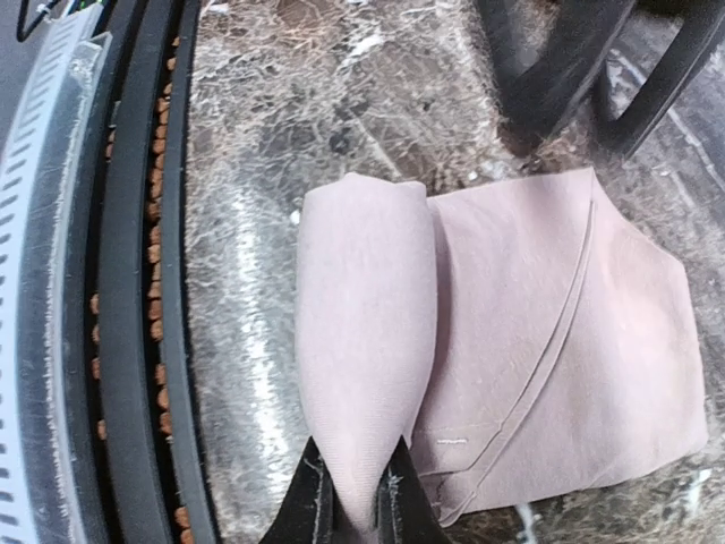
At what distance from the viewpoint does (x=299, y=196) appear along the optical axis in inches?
5.22

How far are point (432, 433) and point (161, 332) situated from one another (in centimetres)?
9.4

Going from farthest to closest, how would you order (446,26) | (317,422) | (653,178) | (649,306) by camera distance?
(446,26) → (653,178) → (649,306) → (317,422)

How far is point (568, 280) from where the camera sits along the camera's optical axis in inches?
4.34

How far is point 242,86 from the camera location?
151mm

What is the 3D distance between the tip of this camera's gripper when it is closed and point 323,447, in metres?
0.03

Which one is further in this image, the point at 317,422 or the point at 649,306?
the point at 649,306

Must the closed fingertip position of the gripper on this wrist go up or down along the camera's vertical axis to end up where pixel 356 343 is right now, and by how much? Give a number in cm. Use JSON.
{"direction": "up", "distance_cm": 3.7}

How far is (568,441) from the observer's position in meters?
0.10

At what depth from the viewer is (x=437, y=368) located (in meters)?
0.11

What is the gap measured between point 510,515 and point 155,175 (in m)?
0.18

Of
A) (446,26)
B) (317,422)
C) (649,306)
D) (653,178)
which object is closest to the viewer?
(317,422)

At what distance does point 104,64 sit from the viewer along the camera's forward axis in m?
0.16

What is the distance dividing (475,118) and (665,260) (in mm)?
92

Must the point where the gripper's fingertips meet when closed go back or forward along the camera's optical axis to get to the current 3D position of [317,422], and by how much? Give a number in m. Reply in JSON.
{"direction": "back", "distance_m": 0.017}

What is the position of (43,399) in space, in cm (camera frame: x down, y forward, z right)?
(5.0, 11.3, -12.0)

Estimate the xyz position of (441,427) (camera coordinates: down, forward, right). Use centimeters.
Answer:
(4.4, 10.3, 2.5)

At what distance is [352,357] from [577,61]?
0.07 metres

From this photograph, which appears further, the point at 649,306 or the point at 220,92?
the point at 220,92

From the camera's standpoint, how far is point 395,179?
13.2 cm

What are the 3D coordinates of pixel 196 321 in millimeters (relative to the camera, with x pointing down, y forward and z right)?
(16, 122, -52)

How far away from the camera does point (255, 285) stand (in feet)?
0.41

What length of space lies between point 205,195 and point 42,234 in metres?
0.08

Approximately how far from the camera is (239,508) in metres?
0.10

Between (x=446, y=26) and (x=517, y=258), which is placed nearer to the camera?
(x=517, y=258)

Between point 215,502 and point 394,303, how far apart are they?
8.7 cm

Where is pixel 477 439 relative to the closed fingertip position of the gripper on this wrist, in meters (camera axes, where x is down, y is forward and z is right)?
(-0.004, 0.007, 0.036)
